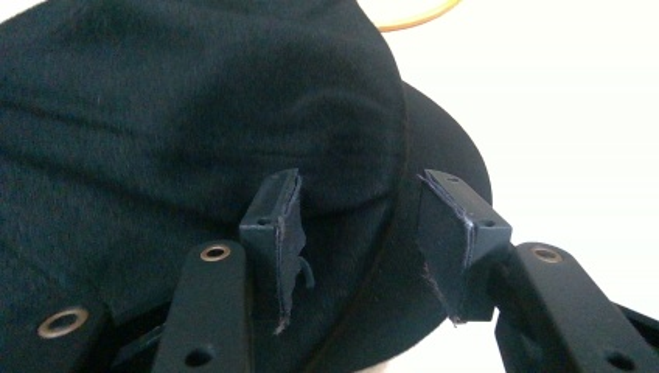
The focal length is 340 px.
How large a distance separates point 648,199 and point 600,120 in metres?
0.050

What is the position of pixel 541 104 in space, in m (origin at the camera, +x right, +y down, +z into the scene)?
(0.127, -0.049, 0.201)

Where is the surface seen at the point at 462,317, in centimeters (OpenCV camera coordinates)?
(3.1, 3.1, 8.0)

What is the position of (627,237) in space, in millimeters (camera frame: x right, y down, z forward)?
(160, 27, 180)

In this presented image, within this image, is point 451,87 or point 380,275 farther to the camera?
point 451,87

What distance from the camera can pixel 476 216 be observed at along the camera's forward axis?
2.98 inches

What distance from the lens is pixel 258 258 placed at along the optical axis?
0.247 ft

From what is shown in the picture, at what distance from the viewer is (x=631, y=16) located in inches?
8.41

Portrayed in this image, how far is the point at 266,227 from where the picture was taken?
2.89 inches

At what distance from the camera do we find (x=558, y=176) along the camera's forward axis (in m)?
0.189

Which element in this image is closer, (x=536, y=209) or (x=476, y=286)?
(x=476, y=286)

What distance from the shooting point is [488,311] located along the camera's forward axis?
7.8 centimetres

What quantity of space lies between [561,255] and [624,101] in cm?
19.2

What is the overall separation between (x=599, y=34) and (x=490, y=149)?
109mm

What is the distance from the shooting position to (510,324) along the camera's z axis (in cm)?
6.7

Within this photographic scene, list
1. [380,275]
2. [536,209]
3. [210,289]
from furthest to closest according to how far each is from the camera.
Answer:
[536,209] → [380,275] → [210,289]

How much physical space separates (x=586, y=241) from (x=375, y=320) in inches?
4.95

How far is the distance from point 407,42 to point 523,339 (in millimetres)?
196

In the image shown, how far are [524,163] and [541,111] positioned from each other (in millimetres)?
37

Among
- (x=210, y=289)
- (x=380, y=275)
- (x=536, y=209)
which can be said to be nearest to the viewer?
(x=210, y=289)

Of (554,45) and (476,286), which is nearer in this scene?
(476,286)

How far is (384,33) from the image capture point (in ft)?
0.717

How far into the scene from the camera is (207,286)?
0.063 meters
